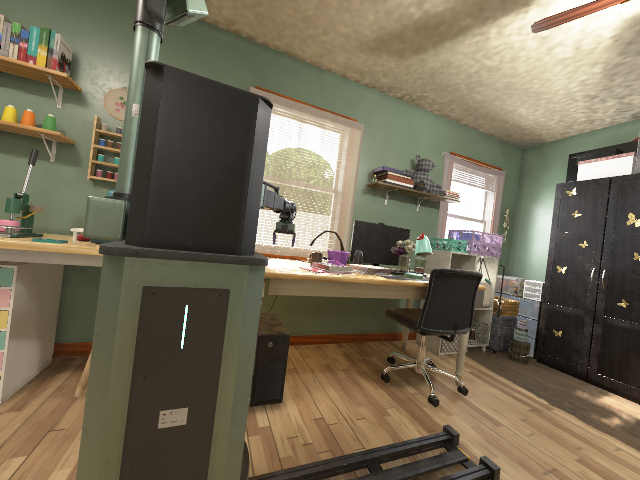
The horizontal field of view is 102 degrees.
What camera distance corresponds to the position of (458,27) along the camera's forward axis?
1.688 metres

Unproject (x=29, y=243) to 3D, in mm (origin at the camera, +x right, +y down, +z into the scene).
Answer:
(-1271, 15, 1124)

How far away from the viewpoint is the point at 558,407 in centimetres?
176.5

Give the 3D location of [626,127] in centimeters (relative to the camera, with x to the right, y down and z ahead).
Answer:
(296.6, -108.9, 248.7)

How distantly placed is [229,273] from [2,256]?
1395 mm

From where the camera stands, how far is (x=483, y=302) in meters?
2.599

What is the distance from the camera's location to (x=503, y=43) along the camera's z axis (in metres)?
1.770

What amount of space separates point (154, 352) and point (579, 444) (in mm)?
2174

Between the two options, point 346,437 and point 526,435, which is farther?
point 526,435

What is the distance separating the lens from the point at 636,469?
1.279 m

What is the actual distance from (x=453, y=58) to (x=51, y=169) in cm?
287.6

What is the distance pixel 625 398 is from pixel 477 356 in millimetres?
992

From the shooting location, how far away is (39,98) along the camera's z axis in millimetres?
1571

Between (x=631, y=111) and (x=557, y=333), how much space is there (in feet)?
6.981

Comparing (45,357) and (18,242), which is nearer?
(18,242)

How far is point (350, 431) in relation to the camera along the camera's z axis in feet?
4.271

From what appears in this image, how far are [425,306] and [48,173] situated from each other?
248.9 centimetres

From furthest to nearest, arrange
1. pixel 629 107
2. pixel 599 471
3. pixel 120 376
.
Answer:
pixel 629 107
pixel 599 471
pixel 120 376

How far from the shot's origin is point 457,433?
1.292 meters

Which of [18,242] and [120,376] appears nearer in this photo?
[120,376]

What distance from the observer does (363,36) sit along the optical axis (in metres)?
1.854

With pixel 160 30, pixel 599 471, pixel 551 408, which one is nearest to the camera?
pixel 160 30

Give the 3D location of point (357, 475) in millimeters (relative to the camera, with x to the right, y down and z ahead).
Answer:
(154, 969, 1058)
